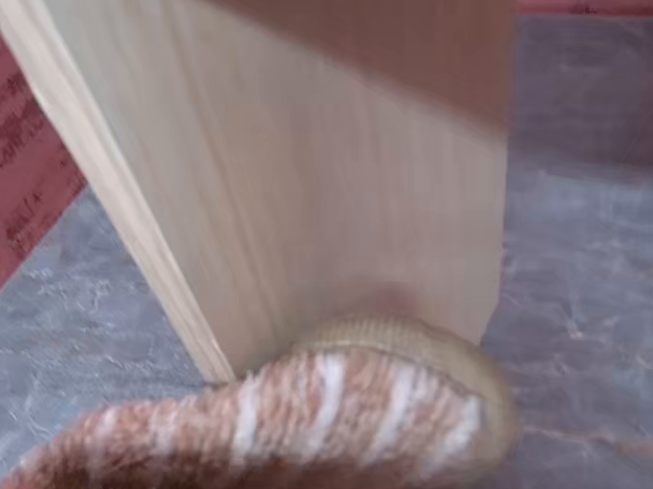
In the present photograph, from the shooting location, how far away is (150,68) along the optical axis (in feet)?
0.291

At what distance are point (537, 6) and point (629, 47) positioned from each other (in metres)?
0.069

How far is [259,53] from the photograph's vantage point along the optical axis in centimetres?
10.4

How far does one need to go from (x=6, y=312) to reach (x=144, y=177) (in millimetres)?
329

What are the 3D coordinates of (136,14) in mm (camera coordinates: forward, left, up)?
(84, 26, 28)

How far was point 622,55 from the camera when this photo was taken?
393 mm

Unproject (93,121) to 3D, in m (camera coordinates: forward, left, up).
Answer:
(0.087, 0.033, 0.016)

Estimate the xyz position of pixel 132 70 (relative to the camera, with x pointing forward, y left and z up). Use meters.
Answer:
(0.087, 0.027, 0.022)

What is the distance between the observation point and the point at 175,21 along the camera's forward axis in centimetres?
8.9

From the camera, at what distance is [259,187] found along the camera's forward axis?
115 millimetres

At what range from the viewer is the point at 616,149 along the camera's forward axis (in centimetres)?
35.0

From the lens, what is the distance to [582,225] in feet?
1.060

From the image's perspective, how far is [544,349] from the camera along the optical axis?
28.3 cm

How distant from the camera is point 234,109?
0.341ft

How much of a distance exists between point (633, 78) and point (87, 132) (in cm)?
35.3

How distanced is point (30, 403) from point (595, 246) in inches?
11.65
